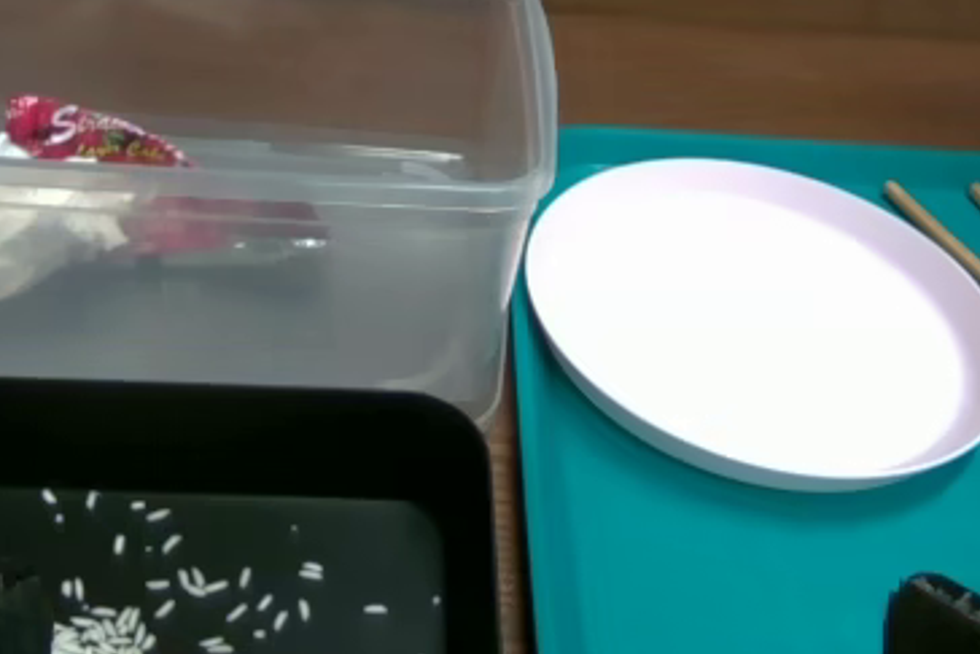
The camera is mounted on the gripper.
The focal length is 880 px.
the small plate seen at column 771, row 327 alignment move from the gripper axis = right 12.0 cm and down 9.2 cm
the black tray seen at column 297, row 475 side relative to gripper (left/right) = left
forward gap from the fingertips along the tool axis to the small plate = 24.0 cm
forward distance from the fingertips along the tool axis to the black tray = 14.7 cm
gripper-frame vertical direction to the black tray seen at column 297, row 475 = down
